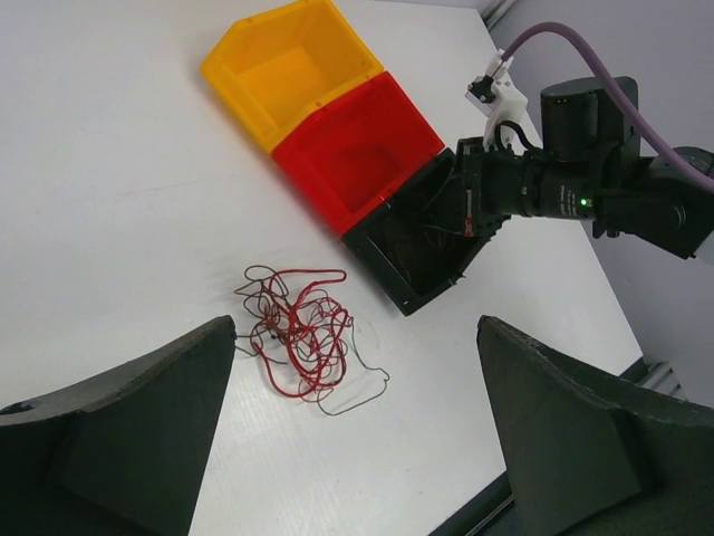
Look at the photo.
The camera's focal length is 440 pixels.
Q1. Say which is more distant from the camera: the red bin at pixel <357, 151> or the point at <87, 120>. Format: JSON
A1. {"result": "red bin at pixel <357, 151>"}

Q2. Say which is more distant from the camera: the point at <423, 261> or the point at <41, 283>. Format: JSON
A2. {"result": "point at <423, 261>"}

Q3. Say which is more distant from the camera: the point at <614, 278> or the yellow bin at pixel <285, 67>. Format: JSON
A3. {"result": "point at <614, 278>"}

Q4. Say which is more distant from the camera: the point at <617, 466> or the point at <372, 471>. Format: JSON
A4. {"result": "point at <372, 471>"}

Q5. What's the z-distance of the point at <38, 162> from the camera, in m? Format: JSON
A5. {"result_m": 0.397}

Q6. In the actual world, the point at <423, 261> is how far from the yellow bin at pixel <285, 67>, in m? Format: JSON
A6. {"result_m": 0.307}

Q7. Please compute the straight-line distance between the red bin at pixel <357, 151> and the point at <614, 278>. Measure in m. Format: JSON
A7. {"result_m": 0.555}

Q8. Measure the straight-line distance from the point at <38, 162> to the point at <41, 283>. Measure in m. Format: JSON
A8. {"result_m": 0.115}

